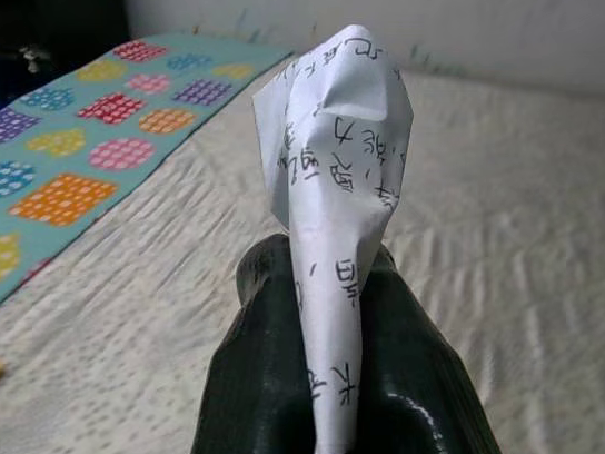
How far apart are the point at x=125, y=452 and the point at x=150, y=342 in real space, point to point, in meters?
0.137 meters.
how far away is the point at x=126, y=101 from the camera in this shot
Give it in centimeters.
108.7 centimeters.
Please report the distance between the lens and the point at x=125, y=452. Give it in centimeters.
44.2 centimeters.
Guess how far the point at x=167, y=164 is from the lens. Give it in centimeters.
88.2 centimeters.
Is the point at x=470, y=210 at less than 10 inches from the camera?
Nope.
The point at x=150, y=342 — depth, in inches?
21.6 inches.
